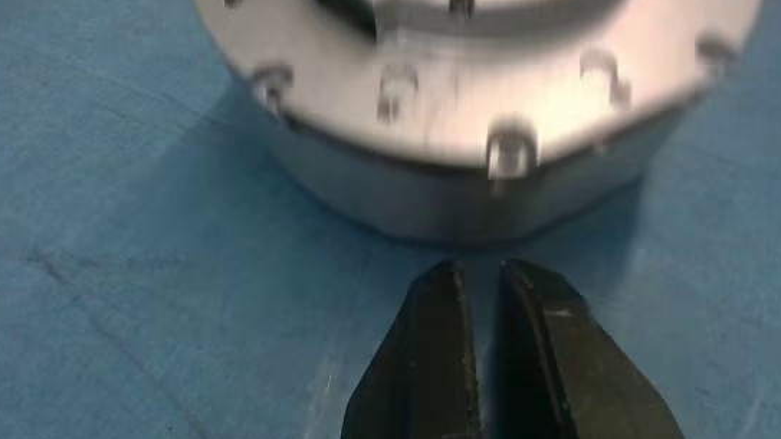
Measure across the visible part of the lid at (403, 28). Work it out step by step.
Physical size ≈ 8.2 cm
Opposite edges: (207, 28), (751, 28)
Apparent size = 751 − 207 = 544 px
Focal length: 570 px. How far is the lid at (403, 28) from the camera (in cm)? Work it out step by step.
Depth = focal length × physical size / apparent size = 570 × 8.2 / 544 = 8.6 cm
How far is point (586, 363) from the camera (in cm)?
7.0
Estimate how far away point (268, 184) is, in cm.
11.3
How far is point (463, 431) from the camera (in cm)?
6.1
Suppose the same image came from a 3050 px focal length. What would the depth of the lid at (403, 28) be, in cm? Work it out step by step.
Depth = focal length × physical size / apparent size = 3050 × 8.2 / 544 = 46.0 cm
